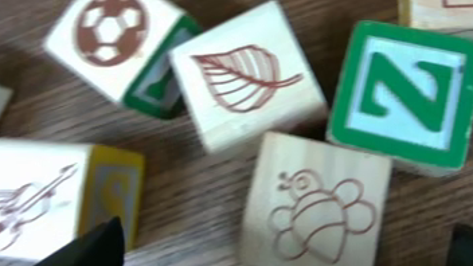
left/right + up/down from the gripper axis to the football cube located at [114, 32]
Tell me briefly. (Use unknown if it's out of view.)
You'd go 0.048 m left and 0.033 m up.
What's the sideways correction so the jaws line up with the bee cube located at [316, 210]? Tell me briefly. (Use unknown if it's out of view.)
It comes to 0.007 m right.
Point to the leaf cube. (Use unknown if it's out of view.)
[249, 74]
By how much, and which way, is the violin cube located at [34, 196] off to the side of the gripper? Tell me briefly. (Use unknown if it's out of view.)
0.066 m left or so.
